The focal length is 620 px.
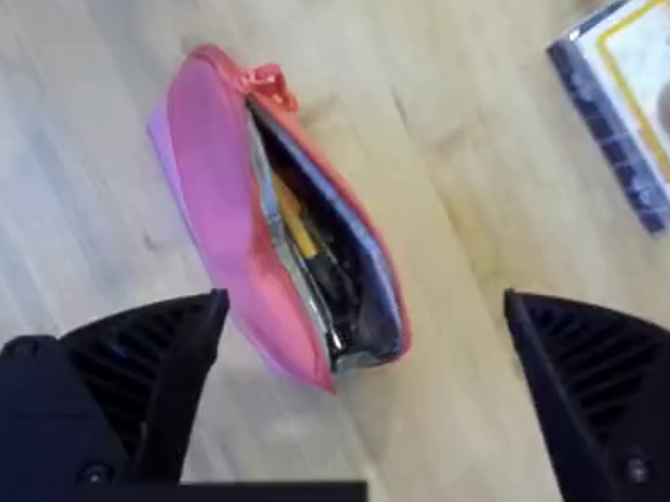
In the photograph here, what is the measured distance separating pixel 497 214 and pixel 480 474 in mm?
204

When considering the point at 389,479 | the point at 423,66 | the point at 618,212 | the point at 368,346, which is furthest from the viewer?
the point at 618,212

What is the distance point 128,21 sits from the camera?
0.42 m

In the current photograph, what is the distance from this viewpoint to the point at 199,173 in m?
0.38

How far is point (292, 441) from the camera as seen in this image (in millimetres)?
434

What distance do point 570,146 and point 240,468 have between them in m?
0.37

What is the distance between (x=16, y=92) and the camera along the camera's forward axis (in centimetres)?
40.2

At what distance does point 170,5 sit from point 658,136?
1.301ft

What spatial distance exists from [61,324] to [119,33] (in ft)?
0.65

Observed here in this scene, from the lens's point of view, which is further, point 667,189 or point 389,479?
point 667,189

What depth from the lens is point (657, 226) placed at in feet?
1.73

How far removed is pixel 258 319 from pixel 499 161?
248 mm

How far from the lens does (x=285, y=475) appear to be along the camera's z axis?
432 mm

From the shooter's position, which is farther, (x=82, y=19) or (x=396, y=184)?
(x=396, y=184)

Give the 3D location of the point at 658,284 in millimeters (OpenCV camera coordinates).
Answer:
(287, 29, 538)

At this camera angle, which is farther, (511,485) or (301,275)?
(511,485)

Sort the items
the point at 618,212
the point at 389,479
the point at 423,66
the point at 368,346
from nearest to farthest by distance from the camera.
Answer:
the point at 368,346
the point at 389,479
the point at 423,66
the point at 618,212

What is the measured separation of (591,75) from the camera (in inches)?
19.49

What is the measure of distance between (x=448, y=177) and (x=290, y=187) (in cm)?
14.3

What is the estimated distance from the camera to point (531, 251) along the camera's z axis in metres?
0.50

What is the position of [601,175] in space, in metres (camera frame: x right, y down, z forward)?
(0.231, -0.066, 0.529)

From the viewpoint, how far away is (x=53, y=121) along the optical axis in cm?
40.7

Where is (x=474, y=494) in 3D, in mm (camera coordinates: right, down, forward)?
(107, 187, 470)
